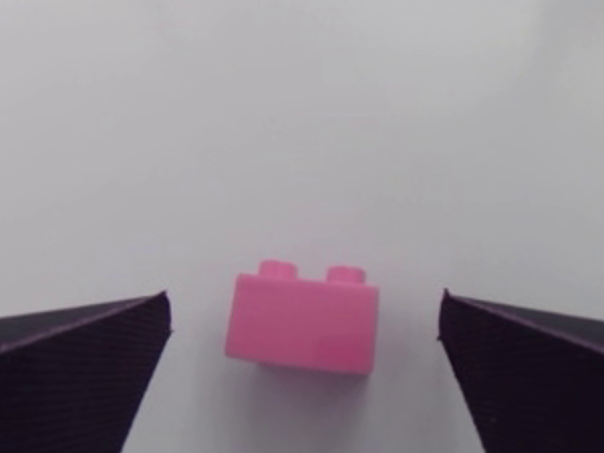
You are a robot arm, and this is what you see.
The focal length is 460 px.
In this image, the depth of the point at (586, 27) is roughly 5.8 inches.
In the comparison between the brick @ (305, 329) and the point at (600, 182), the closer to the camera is the brick @ (305, 329).
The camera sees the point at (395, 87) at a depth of 5.8 inches.
